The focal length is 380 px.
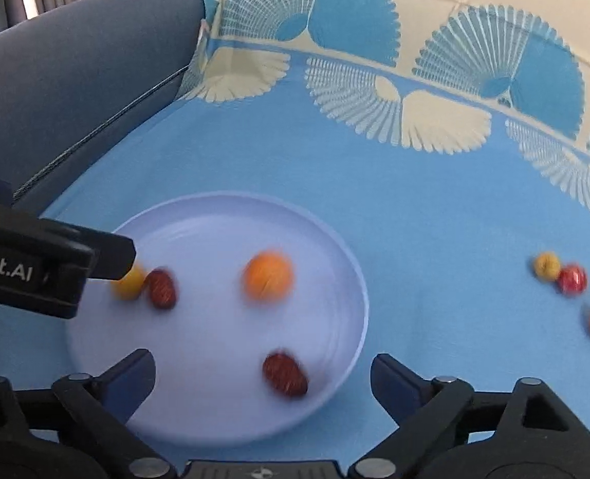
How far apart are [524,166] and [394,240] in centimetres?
25.1

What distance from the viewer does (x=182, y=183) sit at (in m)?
0.35

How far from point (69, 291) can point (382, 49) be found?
52.5 cm

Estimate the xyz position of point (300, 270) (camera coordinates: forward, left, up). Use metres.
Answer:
(0.278, -0.004, -0.023)

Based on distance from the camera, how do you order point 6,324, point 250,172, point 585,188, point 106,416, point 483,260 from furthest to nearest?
1. point 585,188
2. point 250,172
3. point 483,260
4. point 6,324
5. point 106,416

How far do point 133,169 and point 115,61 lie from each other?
5.45 inches

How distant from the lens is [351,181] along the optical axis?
0.38 meters

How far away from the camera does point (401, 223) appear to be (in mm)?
339

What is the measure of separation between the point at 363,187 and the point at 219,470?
1.111ft

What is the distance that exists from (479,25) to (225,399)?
21.46 inches

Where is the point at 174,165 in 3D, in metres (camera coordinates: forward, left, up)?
(0.369, 0.119, 0.076)

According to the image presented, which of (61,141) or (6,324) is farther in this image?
(61,141)

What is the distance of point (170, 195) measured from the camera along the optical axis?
1.111 ft

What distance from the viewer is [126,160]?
1.180 ft

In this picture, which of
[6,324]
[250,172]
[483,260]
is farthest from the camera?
[250,172]

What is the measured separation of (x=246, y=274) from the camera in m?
0.26

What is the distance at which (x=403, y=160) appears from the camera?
1.342 ft

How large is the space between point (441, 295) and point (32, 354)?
30.7cm

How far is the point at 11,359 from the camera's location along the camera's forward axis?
20.6cm

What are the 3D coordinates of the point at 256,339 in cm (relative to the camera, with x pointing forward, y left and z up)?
(24.2, 2.5, -6.4)

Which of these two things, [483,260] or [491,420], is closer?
[491,420]

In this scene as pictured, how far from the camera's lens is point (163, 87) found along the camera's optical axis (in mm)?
460

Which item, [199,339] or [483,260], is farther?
[483,260]
